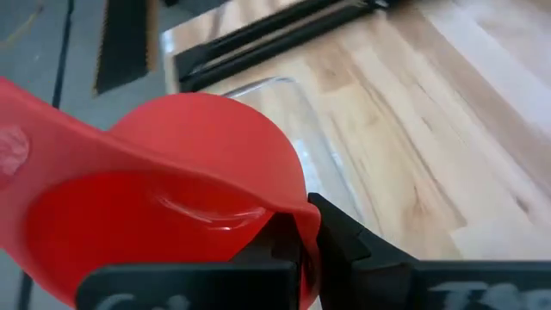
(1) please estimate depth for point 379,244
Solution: About 6.6 centimeters.
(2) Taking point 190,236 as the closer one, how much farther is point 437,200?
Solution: About 14.8 centimeters.
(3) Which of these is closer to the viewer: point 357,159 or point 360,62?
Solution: Point 357,159.
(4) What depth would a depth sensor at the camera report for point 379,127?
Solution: About 33.1 centimeters.
